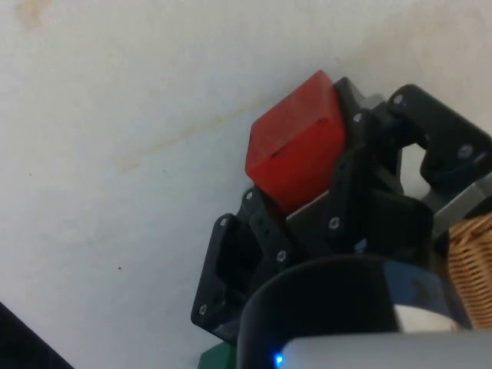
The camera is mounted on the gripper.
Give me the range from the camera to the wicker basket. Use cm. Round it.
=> 34 centimeters
